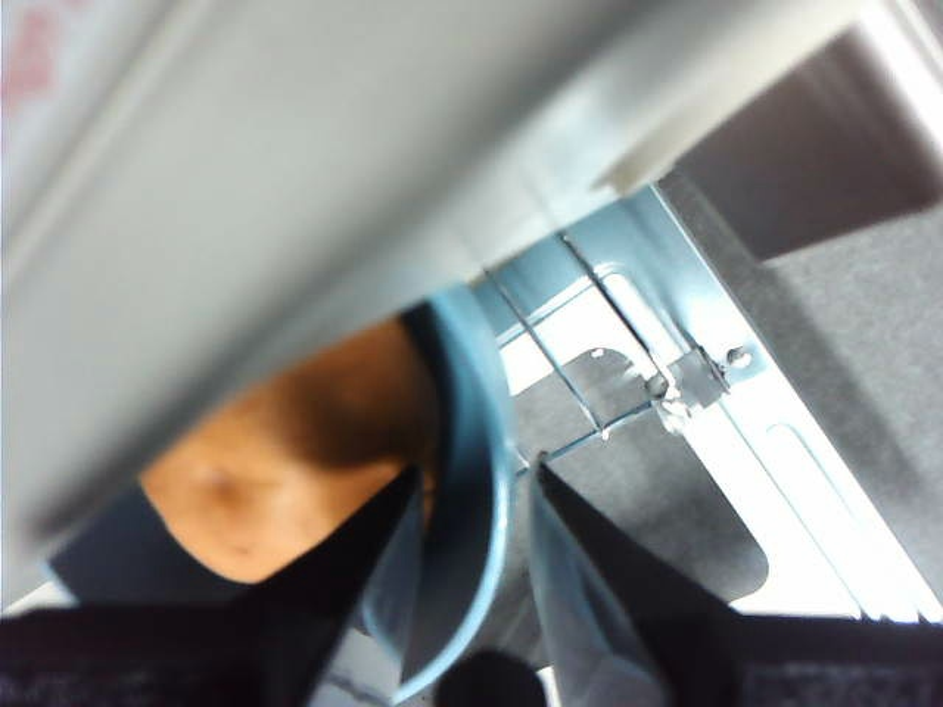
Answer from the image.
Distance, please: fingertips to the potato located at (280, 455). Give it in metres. 0.041 metres
